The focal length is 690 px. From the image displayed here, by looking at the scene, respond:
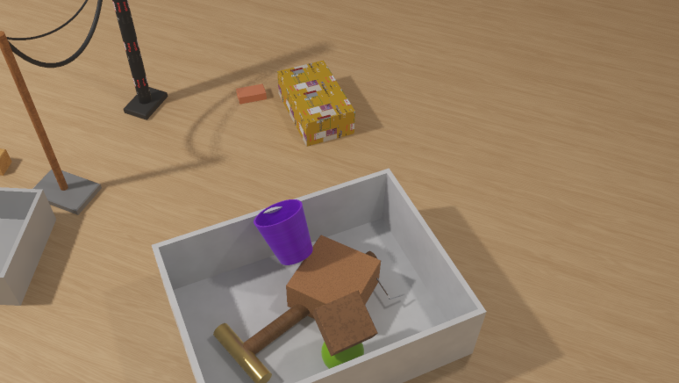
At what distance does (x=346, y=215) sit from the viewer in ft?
3.86

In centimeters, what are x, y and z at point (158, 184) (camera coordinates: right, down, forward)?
(-33.5, -1.2, 127.3)

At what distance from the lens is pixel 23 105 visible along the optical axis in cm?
140.9

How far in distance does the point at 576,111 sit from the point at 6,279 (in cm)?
110.9

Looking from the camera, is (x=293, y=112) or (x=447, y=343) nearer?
(x=447, y=343)

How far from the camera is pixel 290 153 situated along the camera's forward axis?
4.374 ft

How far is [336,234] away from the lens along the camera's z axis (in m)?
1.20

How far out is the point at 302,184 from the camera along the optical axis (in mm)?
1281

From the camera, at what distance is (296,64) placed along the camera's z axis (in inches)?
59.59

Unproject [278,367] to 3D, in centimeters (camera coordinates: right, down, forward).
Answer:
(-9.1, 26.3, 103.2)

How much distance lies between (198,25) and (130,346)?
829 millimetres

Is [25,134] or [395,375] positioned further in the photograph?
[25,134]

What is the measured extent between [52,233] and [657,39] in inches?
53.62

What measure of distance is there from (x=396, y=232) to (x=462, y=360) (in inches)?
9.62

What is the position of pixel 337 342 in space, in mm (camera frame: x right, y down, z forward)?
(-3, 205, 939)

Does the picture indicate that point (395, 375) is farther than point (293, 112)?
No

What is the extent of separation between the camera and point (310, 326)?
1.08 m

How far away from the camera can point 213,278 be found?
1.13 meters

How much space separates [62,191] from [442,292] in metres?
0.70

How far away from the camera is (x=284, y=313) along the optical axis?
1.07m

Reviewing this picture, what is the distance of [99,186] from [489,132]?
75.5 centimetres
